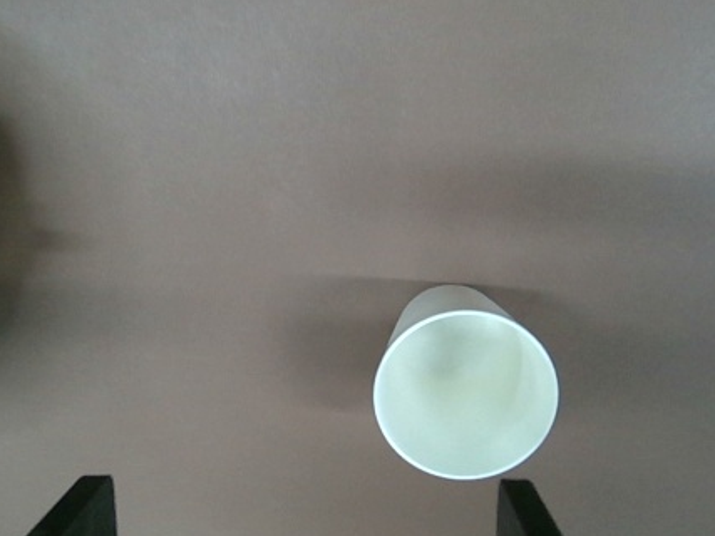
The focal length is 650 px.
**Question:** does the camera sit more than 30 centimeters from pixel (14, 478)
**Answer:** yes

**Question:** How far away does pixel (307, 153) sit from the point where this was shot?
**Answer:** 33.5 centimeters

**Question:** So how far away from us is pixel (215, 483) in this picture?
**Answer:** 38.2 centimeters

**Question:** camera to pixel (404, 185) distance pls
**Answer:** 33.6 centimeters

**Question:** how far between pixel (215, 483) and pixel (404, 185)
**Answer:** 20.7 centimeters

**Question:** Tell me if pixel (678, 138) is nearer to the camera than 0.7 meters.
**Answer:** yes

